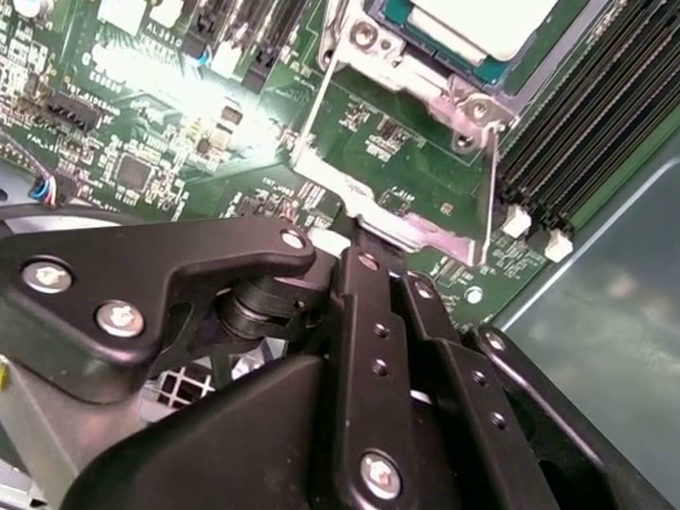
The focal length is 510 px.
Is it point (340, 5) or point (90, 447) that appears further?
point (340, 5)

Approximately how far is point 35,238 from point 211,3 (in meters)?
0.112

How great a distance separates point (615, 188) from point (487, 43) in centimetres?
7.8

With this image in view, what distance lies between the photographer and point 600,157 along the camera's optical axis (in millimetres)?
189

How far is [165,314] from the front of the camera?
76mm

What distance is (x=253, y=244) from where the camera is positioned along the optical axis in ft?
0.343

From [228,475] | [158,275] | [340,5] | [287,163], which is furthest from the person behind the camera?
[287,163]

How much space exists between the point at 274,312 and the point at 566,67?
13.3 cm

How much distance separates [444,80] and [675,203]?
0.089 metres

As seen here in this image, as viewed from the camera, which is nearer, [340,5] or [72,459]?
[72,459]

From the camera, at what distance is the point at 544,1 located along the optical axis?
0.157 meters

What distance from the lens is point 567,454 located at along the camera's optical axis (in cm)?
9.8

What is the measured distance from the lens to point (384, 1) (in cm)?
15.9

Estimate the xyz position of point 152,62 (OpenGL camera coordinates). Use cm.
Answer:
(-6.4, 6.6, -17.2)

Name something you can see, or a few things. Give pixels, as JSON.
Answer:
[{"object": "thin silvery metal cpu cover", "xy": [428, 229]}]

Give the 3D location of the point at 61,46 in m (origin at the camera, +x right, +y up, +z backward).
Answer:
(-0.094, 0.070, -0.169)

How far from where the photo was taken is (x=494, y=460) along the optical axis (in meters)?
0.074

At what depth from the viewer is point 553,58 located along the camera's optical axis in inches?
6.73
